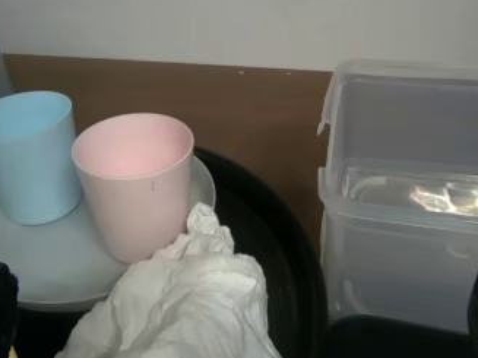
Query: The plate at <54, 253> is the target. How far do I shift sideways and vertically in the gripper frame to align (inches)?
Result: It's 5.3in left and 6.3in down in the gripper's frame.
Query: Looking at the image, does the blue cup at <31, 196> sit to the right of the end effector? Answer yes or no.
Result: no
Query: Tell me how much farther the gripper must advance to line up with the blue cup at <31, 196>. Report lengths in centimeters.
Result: Roughly 21.7cm.
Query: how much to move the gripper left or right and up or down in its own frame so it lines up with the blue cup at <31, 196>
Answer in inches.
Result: Move 6.0in left and 5.0in down.
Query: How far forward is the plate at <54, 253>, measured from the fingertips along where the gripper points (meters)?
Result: Close to 0.196m.
